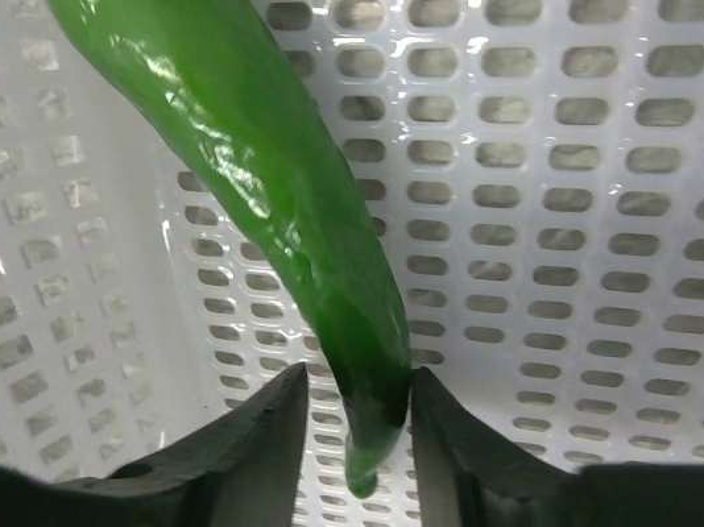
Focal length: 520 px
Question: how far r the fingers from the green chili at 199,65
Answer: 8.9 centimetres.

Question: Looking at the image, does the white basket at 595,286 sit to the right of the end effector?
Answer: Yep.

